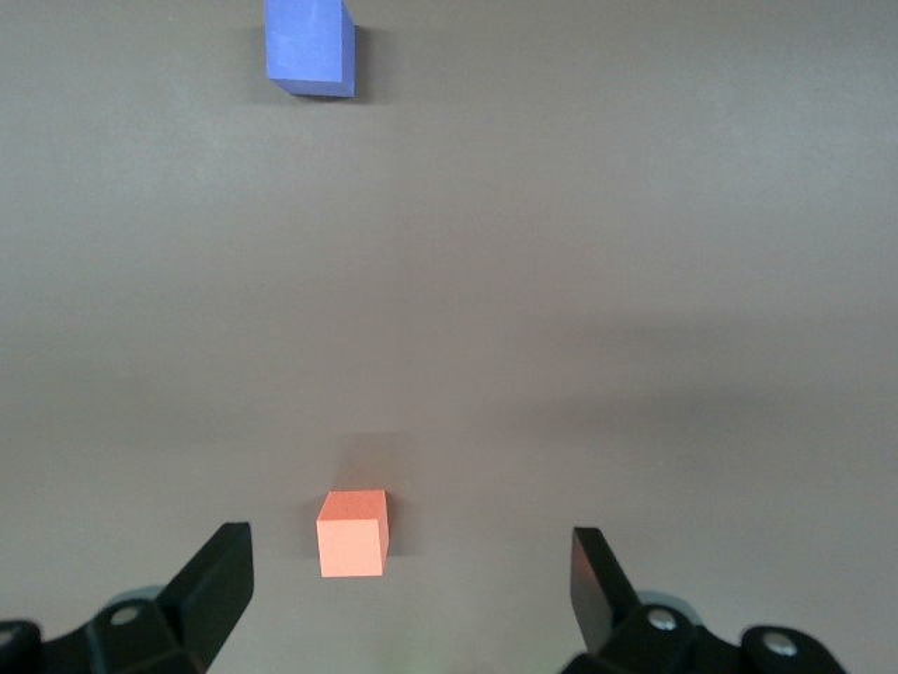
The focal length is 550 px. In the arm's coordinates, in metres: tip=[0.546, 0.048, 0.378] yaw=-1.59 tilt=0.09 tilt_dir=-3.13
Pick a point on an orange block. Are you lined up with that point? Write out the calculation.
Orange block: pixel (354, 532)
Where the gripper would land: (436, 321)
Offset right in the image ≈ -0.082 m
Offset up in the image ≈ -0.198 m
Image right, in the arm's axes = (cos(yaw), sin(yaw)) = (cos(-1.59), sin(-1.59)) = (-0.019, -1.000)
Image up, in the arm's axes = (-sin(yaw), cos(yaw)) = (1.000, -0.019)
Move = offset right * image right + offset up * image up = -0.082 * (-0.019, -1.000) + (-0.198) * (1.000, -0.019) = (-0.196, 0.086) m
Goal = tip + move = (0.546, 0.048) + (-0.196, 0.086) = (0.350, 0.134) m
Distance to move = sqrt((-0.196)^2 + 0.086^2) = 0.214 m
Lined up (within 0.02 m)? 0.214 >= 0.02, so no
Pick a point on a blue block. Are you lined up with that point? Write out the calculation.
Blue block: pixel (310, 34)
Where the gripper would land: (436, 321)
Offset right in the image ≈ -0.093 m
Offset up in the image ≈ 0.236 m
Image right, in the arm's axes = (cos(yaw), sin(yaw)) = (cos(-1.59), sin(-1.59)) = (-0.019, -1.000)
Image up, in the arm's axes = (-sin(yaw), cos(yaw)) = (1.000, -0.019)
Move = offset right * image right + offset up * image up = -0.093 * (-0.019, -1.000) + 0.236 * (1.000, -0.019) = (0.238, 0.089) m
Goal = tip + move = (0.546, 0.048) + (0.238, 0.089) = (0.784, 0.137) m
Distance to move = sqrt(0.238^2 + 0.089^2) = 0.254 m
Lined up (within 0.02 m)? 0.254 >= 0.02, so no
